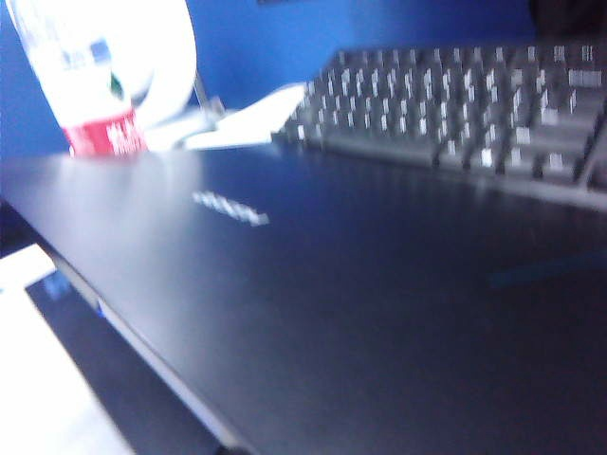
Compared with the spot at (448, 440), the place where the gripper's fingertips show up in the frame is higher.
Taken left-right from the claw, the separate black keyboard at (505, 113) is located 15.1cm right.
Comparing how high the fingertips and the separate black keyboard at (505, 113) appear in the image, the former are lower.
